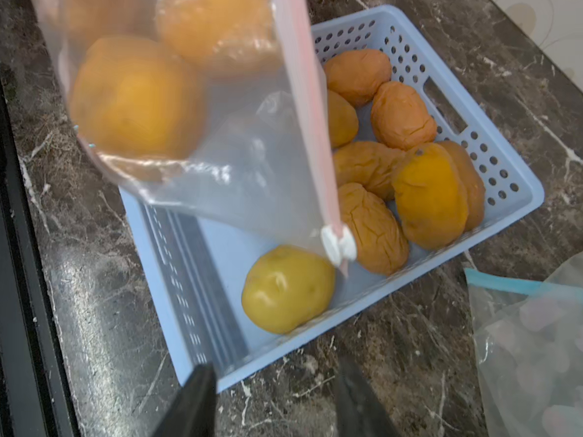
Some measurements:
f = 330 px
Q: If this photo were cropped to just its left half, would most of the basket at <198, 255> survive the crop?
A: yes
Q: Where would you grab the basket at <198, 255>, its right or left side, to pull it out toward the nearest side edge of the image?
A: left
